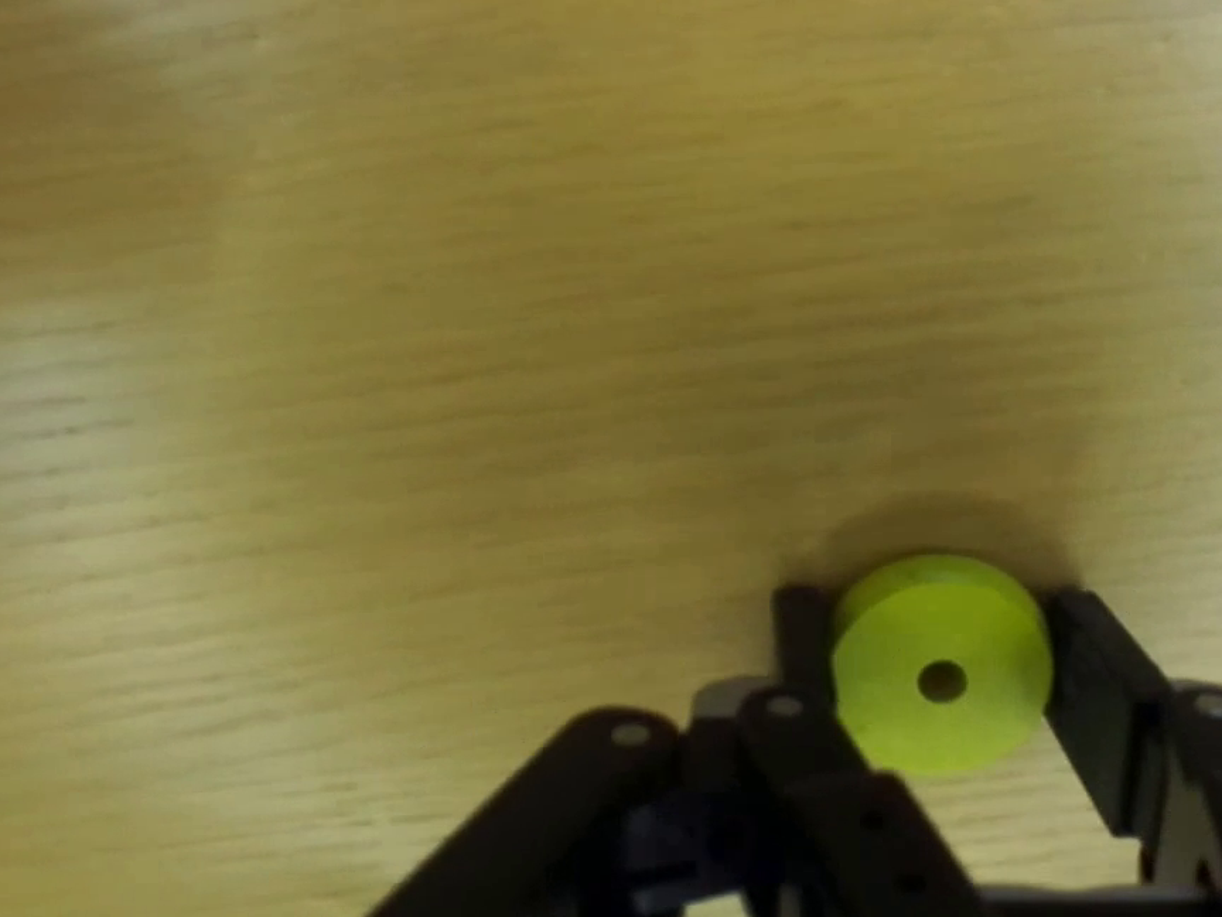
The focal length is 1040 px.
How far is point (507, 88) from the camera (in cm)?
14.0
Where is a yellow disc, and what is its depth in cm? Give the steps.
Location: (945, 662)
Opposite edges: (941, 555), (941, 773)
Size in the image = 773 − 555 = 218 px
Actual size ≈ 3.5 cm
Depth = focal length × actual size / size in the image = 1040 × 3.5 / 218 = 16.7 cm
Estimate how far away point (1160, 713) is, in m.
0.127
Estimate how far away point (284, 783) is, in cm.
18.0
